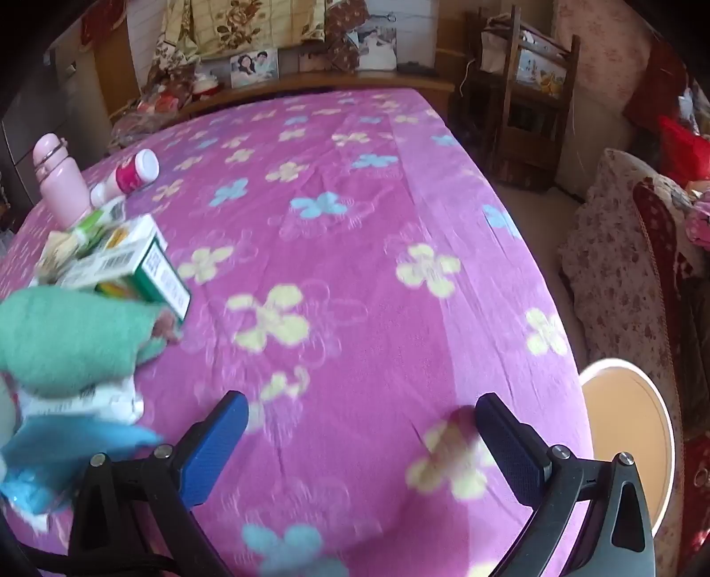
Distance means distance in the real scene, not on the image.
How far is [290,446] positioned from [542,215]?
130.5 cm

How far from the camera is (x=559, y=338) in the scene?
0.428 ft

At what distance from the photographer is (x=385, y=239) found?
16.6 centimetres

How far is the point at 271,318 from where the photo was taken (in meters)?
0.132

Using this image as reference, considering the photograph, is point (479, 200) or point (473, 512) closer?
point (473, 512)

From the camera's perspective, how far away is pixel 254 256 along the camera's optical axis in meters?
0.156

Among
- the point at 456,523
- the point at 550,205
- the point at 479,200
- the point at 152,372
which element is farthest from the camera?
the point at 550,205

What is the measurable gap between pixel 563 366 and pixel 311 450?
13.9 centimetres

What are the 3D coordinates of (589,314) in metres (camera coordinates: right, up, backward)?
(0.626, -0.003, -0.546)

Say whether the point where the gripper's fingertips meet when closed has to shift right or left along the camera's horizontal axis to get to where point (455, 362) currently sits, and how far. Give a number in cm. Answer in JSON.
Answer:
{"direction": "right", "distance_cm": 4.4}

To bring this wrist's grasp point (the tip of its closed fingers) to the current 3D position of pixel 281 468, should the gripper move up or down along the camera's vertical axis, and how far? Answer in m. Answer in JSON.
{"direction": "down", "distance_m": 0.026}

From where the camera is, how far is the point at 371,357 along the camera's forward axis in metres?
0.123

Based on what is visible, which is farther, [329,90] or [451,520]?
[329,90]

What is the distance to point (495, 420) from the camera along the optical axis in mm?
87

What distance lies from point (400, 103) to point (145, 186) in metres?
0.424

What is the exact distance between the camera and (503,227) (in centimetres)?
18.4

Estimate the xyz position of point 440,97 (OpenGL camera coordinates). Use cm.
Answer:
(36.3, 96.6, -90.1)

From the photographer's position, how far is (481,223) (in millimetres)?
184

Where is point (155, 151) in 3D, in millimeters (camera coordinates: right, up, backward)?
(-345, 274, -302)

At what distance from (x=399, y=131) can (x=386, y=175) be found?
13.2 centimetres

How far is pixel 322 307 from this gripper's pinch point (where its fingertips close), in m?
0.044

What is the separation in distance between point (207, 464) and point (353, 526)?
0.195 ft

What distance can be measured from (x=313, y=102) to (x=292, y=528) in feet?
1.817

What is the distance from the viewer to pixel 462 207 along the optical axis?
193 mm

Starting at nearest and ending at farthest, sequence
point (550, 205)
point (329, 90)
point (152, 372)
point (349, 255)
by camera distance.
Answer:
point (152, 372), point (349, 255), point (329, 90), point (550, 205)

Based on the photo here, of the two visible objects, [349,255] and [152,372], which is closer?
[152,372]

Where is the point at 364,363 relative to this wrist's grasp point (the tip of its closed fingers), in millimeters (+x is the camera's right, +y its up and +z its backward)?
(1, 14, 8)
